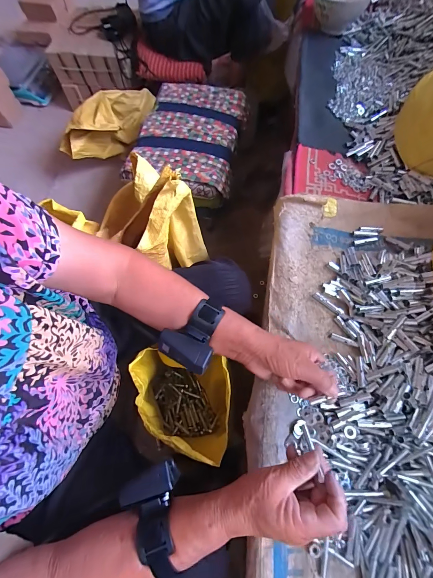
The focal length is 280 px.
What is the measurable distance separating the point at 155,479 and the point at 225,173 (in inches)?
30.31

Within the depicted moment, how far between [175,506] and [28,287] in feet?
0.93

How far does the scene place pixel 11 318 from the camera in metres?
0.25

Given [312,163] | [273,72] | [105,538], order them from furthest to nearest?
[273,72], [312,163], [105,538]

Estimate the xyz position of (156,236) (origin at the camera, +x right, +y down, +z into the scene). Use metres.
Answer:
(-0.099, -0.087, 0.459)

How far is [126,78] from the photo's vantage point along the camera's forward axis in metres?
1.21

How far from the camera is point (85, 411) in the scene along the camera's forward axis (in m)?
0.40

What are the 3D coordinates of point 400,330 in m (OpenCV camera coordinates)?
(0.275, 0.063, 0.414)

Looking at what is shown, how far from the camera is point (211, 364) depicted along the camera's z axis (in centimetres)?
77.1

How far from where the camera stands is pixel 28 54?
62.53 inches

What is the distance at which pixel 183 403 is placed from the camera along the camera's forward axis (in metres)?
0.72

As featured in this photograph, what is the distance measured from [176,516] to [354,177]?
63.3cm

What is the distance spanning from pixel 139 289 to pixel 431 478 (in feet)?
1.43

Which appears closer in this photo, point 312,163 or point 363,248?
point 363,248

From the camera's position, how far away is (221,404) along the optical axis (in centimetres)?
72.6

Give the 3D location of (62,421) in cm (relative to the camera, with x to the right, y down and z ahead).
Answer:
(-20.3, 17.6, 36.0)

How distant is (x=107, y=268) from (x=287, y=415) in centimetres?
31.9

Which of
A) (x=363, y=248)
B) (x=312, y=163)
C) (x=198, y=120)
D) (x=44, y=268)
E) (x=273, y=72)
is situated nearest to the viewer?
(x=44, y=268)

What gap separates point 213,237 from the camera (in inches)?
44.16

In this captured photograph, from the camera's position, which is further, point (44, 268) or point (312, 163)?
point (312, 163)

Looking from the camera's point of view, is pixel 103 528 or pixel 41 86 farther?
pixel 41 86

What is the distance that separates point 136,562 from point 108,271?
12.08 inches

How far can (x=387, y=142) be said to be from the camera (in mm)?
574
